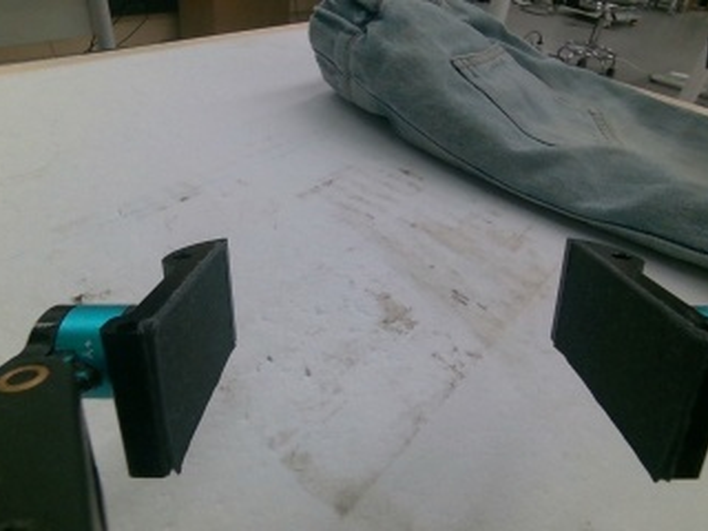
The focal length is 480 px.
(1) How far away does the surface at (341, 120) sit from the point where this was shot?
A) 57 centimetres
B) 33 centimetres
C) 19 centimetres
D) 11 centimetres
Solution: B) 33 centimetres
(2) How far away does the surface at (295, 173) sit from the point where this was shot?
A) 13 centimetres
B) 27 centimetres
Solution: B) 27 centimetres
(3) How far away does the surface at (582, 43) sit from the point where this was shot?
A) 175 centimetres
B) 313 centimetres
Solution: B) 313 centimetres
